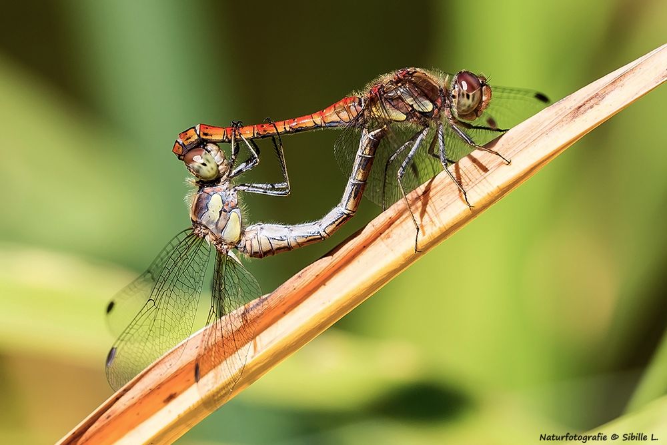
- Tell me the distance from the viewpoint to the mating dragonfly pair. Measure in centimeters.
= 9.4
